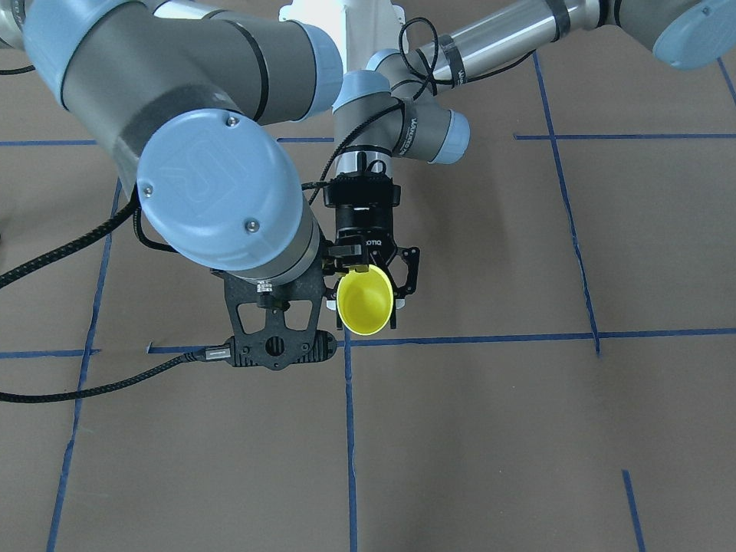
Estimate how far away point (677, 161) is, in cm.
101.4
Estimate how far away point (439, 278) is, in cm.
88.9
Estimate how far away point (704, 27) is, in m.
0.673
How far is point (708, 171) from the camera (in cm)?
100.9
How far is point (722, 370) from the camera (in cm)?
84.5
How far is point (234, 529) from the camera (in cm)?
72.2
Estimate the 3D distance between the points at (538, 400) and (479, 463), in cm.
13.4
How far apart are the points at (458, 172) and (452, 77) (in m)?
0.208
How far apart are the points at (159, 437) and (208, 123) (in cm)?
63.6
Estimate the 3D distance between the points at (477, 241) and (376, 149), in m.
0.322
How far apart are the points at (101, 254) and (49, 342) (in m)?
0.159
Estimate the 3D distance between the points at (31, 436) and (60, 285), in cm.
23.6
